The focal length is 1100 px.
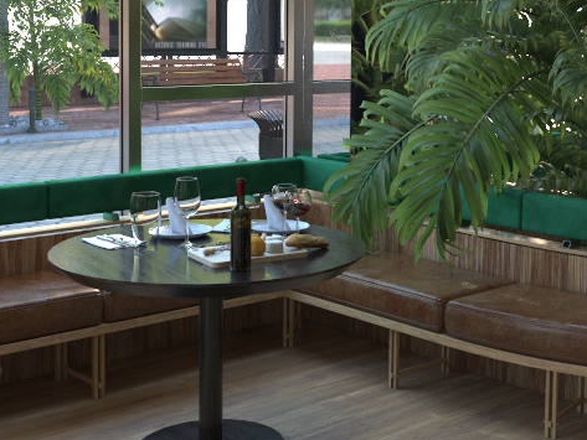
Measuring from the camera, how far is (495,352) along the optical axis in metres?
4.21

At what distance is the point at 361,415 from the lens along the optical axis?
4480 millimetres

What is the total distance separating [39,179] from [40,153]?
0.38 feet

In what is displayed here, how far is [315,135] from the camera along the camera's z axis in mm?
5849

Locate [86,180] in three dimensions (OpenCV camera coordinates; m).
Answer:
(-0.90, -0.18, 5.05)

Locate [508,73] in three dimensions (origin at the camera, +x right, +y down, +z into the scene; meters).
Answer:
(0.97, -0.66, 4.88)

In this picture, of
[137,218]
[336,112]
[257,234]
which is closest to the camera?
[137,218]

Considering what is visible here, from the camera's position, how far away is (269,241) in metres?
3.85

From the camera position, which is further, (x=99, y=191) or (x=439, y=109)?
(x=99, y=191)

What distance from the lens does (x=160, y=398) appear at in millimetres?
4744

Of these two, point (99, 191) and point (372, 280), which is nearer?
point (372, 280)

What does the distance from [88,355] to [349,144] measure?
151 centimetres

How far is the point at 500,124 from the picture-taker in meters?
4.73

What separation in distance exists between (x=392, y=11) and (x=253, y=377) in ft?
6.10

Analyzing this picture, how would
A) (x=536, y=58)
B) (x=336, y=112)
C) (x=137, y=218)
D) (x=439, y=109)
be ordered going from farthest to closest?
(x=336, y=112) → (x=536, y=58) → (x=439, y=109) → (x=137, y=218)

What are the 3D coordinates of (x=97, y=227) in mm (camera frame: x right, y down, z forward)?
(-901, 26, 5343)

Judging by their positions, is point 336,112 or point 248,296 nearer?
point 248,296

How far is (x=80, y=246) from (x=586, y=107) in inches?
93.3

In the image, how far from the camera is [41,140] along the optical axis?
5102 millimetres

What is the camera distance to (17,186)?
191 inches

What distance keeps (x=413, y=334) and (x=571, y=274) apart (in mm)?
693

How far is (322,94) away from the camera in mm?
5773

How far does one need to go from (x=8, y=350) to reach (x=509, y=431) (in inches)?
75.8
